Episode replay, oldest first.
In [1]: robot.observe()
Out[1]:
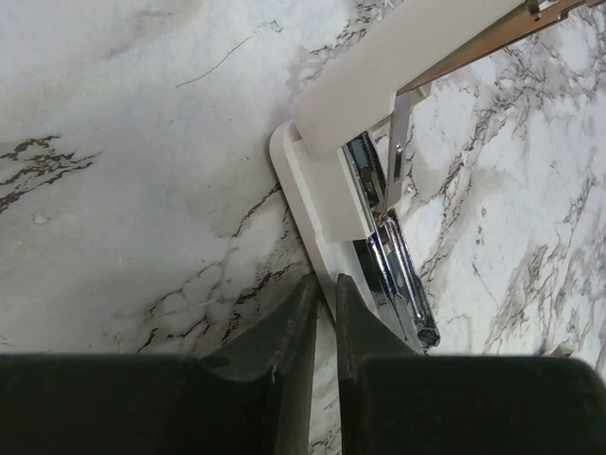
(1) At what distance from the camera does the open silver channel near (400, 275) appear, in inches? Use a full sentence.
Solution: The camera's distance to the open silver channel near (400, 275) comes out to 5.8 inches.
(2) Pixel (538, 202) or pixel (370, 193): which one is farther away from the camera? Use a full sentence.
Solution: Given pixel (538, 202) and pixel (370, 193), the farther one from the lens is pixel (538, 202).
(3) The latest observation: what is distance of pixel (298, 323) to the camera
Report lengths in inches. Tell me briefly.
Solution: Measured from the camera, pixel (298, 323) is 3.8 inches away.
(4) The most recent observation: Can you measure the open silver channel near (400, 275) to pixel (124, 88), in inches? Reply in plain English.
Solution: Straight-line distance, the open silver channel near (400, 275) to pixel (124, 88): 4.2 inches.
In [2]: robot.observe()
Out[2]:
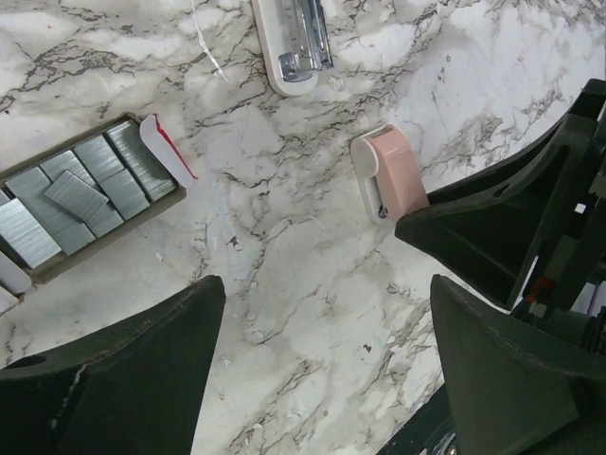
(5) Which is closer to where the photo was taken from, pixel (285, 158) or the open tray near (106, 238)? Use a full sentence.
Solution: Comparing pixel (285, 158) with the open tray near (106, 238), the nearer to the camera is the open tray near (106, 238).
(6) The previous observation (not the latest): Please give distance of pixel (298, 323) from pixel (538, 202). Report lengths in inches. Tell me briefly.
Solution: The straight-line distance between pixel (298, 323) and pixel (538, 202) is 10.4 inches.
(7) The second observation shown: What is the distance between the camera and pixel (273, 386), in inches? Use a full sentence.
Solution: As far as I can tell, pixel (273, 386) is 9.8 inches from the camera.
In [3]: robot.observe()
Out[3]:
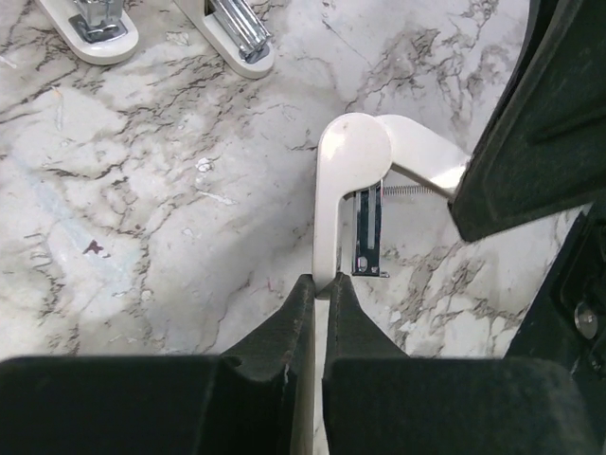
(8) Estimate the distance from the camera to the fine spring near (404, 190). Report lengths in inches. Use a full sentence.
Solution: The fine spring near (404, 190) appears at a camera distance of 10.4 inches.
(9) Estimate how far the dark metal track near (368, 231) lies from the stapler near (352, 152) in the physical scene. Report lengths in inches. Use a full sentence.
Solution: Going straight from the stapler near (352, 152) to the dark metal track near (368, 231) covers 1.1 inches.
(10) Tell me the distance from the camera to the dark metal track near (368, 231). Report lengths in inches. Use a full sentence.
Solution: From where the picture was taken, the dark metal track near (368, 231) is about 5.8 inches away.
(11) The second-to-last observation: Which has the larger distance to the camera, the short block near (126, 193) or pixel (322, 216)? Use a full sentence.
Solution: When the short block near (126, 193) and pixel (322, 216) are compared by camera distance, the farther is pixel (322, 216).
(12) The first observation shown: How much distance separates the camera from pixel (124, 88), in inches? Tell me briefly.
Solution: From the lens, pixel (124, 88) is about 4.7 inches away.
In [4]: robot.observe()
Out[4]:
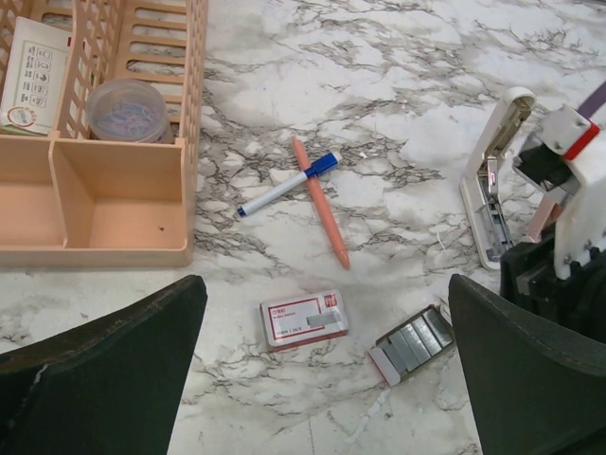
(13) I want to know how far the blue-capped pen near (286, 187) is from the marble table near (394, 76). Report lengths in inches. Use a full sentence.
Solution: Measured in 3D, the distance from the blue-capped pen near (286, 187) to the marble table near (394, 76) is 8.1 inches.
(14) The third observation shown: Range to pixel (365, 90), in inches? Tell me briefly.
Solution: The distance between the lens and pixel (365, 90) is 10.6 inches.
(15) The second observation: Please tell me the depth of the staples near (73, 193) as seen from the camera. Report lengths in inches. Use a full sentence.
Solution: The staples near (73, 193) appear at a camera distance of 6.6 inches.
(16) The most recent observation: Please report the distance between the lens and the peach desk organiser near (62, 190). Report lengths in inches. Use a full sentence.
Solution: From the lens, the peach desk organiser near (62, 190) is about 11.9 inches away.
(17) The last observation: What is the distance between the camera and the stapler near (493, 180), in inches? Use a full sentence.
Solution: From where the picture was taken, the stapler near (493, 180) is about 15.3 inches away.
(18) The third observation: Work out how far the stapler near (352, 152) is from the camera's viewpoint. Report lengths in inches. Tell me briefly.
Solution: The stapler near (352, 152) is at a depth of 5.5 inches.
